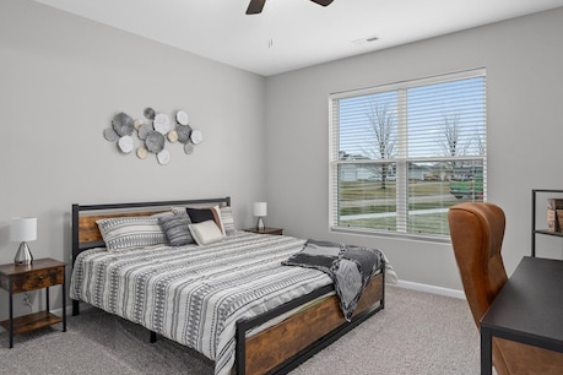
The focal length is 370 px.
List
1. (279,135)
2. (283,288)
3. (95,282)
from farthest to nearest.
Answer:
(279,135) > (95,282) > (283,288)

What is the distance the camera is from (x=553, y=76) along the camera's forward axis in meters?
3.42

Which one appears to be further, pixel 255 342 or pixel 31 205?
pixel 31 205

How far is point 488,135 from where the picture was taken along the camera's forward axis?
12.4ft

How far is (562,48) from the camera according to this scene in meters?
3.38

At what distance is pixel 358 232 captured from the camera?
4733 millimetres

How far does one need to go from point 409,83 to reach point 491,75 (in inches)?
32.6

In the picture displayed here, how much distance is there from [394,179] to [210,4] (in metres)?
2.79

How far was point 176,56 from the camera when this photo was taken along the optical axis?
4338mm

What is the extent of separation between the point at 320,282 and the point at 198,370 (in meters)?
1.02

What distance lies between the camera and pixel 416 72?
419cm

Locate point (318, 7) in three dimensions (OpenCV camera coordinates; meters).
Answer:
(0.32, -1.60, 3.34)

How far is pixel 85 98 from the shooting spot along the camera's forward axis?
356 centimetres

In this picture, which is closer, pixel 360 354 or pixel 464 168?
pixel 360 354

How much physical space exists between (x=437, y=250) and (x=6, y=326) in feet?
13.4

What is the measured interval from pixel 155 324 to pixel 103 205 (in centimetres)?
169

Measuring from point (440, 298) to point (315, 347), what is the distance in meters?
1.91

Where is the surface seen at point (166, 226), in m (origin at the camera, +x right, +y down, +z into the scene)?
(-1.19, 0.40, 3.75)

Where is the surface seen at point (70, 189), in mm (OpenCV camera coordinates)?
(-2010, 18, 3455)

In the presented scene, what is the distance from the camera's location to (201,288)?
2331 mm

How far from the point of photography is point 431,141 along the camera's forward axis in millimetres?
4232

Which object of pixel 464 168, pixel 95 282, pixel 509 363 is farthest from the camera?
pixel 464 168
